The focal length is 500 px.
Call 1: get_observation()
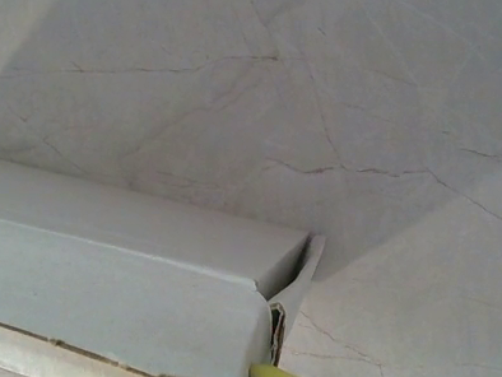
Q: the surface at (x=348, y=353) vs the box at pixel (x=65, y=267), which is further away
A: The surface at (x=348, y=353) is farther.
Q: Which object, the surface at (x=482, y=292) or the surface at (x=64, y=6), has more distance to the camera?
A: The surface at (x=64, y=6), it's more distant.
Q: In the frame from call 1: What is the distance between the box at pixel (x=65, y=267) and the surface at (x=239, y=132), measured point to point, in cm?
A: Roughly 14.1 cm in a straight line.
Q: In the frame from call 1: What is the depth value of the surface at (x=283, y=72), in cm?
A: Depth: 22.6 cm.
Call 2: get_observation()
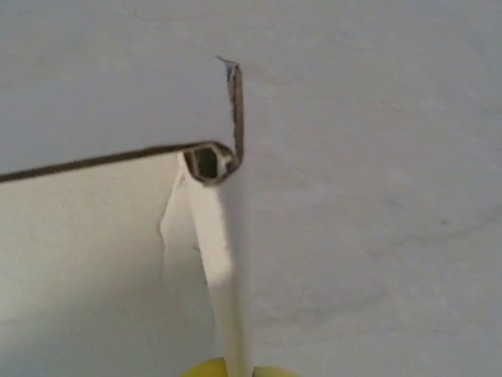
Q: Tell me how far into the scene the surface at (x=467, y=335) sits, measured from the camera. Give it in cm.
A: About 28.3 cm from the camera.
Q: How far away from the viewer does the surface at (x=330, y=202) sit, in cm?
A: Its depth is about 29.6 cm.
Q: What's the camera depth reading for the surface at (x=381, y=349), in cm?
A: Roughly 27.8 cm.
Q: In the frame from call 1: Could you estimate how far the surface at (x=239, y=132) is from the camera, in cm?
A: It's about 23.0 cm away.
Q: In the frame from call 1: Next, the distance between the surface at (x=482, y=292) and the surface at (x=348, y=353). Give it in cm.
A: The distance is about 6.2 cm.
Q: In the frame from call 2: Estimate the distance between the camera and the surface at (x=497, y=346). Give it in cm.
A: About 28.2 cm.
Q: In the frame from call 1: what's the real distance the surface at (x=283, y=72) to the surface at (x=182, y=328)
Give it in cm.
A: That's roughly 16.1 cm.
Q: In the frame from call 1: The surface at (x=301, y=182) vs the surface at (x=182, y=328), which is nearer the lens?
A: Closer: the surface at (x=182, y=328)
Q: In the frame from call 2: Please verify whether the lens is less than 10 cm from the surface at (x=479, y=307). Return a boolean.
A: false
